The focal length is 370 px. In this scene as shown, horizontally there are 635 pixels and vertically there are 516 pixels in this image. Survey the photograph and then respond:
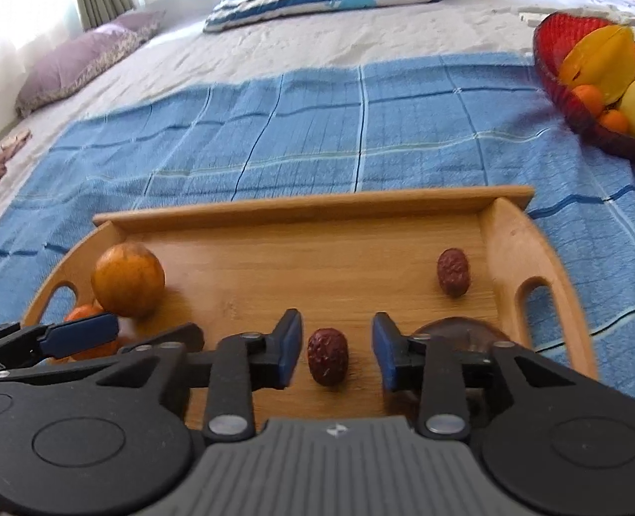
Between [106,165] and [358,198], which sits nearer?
[358,198]

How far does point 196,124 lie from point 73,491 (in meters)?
0.46

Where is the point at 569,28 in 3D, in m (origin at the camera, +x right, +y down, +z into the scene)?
(0.296, -0.266, 0.300)

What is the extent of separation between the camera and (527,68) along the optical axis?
14.55 inches

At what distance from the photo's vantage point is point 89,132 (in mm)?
503

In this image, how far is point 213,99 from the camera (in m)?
0.46

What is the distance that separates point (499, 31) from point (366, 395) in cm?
66.7

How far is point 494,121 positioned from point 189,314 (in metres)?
0.32

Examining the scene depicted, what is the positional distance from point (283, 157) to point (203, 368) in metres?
0.28

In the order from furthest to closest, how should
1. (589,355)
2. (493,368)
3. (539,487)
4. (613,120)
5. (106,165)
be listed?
(106,165)
(613,120)
(589,355)
(493,368)
(539,487)

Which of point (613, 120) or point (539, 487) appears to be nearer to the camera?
point (539, 487)

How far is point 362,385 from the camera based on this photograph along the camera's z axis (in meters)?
0.19

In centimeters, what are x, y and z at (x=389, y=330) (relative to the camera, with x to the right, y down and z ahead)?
(2.2, 2.3, 11.4)

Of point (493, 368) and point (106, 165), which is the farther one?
point (106, 165)

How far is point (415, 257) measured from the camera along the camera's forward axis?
0.23 m

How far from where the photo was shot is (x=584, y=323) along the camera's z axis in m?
0.14

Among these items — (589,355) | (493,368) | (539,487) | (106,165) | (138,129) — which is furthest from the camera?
(138,129)

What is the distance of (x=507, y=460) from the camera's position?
0.05 m

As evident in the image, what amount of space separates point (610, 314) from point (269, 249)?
23.1 cm

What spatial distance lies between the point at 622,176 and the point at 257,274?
1.030 ft

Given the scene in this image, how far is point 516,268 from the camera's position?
196 mm

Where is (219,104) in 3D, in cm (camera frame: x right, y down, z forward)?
(-13.2, -20.1, 45.4)

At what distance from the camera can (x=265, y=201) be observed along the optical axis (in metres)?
0.27
